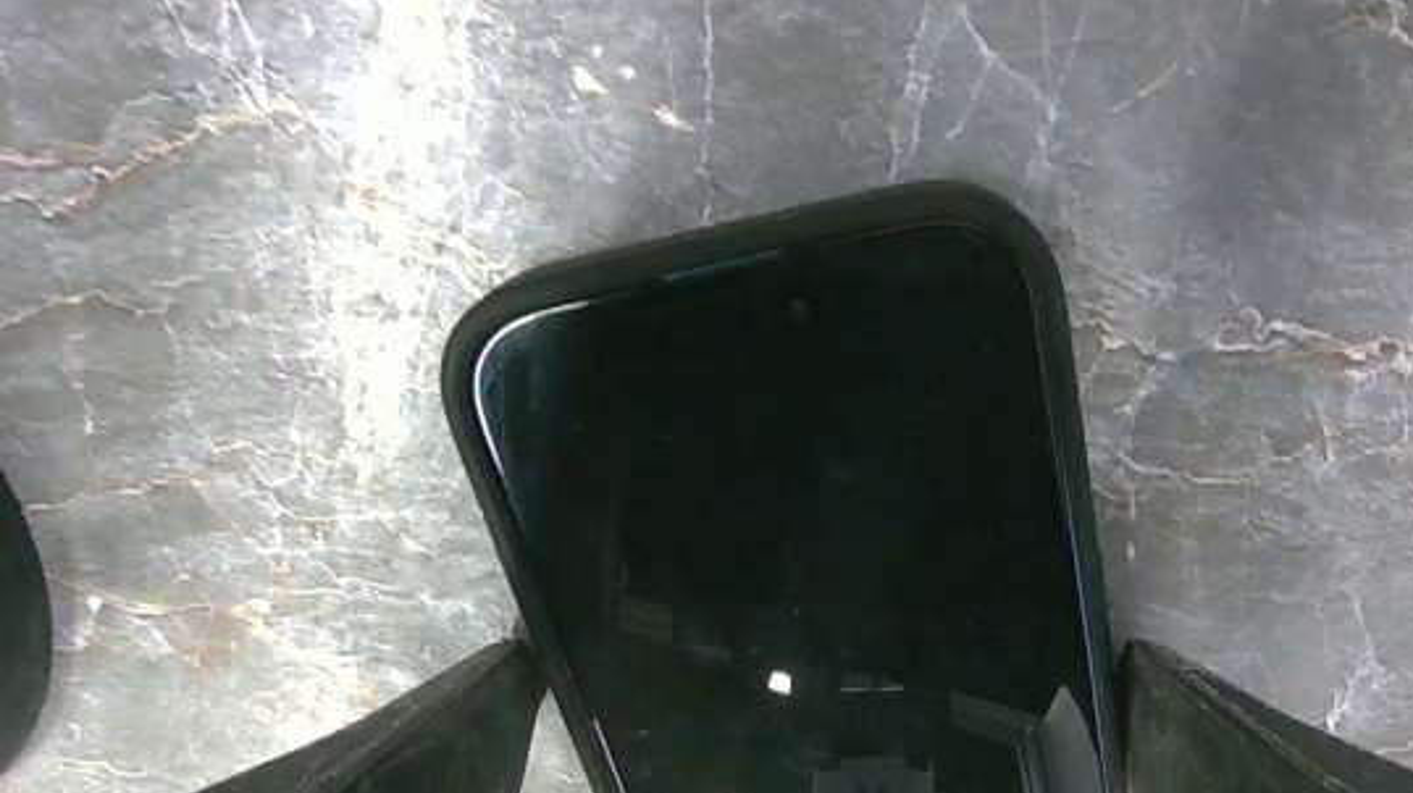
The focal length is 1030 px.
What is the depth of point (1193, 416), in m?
0.136
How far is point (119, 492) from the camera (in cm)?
14.1
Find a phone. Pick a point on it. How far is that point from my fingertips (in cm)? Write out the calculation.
Where the fingertips would meet: pixel (822, 666), depth ≈ 14.9 cm
Phone: pixel (773, 452), depth ≈ 13.1 cm
Forward = object depth − fingertip depth = 13.1 − 14.9 = -1.8 cm
Right of the fingertips ≈ -0.6 cm
Down from the fingertips ≈ -3.0 cm
Total distance = √(forward² + right² + down²) = √((-1.8)² + (-0.6)² + (-3.0)²) = 3.5 cm
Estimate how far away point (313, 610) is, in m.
0.149
